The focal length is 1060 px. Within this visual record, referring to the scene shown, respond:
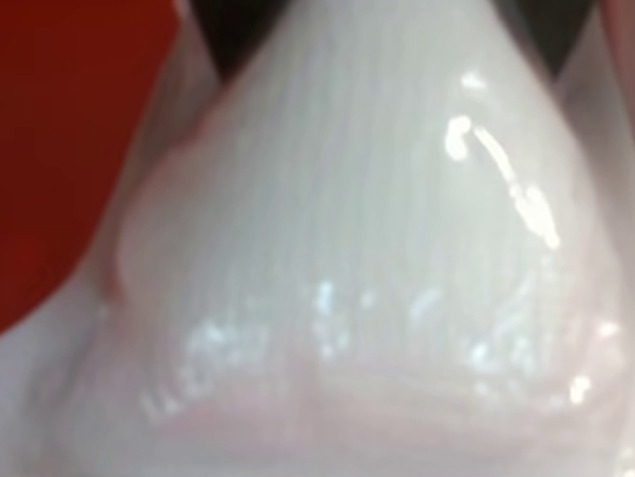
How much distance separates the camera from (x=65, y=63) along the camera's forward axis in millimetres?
120

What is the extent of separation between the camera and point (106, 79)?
120 mm

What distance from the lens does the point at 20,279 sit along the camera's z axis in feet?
0.364

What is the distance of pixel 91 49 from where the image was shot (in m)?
0.121

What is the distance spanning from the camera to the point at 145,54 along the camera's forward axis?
12.0cm

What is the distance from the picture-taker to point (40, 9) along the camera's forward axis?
0.123 meters

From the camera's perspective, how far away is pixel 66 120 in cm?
11.8

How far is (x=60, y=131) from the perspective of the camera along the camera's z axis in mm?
117

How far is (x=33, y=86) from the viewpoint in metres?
0.119
